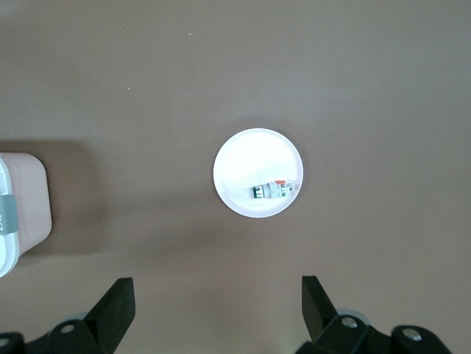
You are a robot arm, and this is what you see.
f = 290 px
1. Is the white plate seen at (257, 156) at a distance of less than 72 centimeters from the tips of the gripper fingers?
Yes.
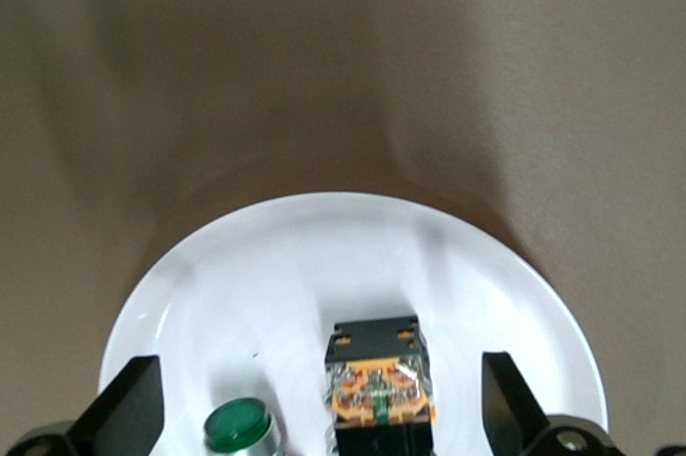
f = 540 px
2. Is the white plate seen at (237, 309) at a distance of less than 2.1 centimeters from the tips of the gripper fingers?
No.
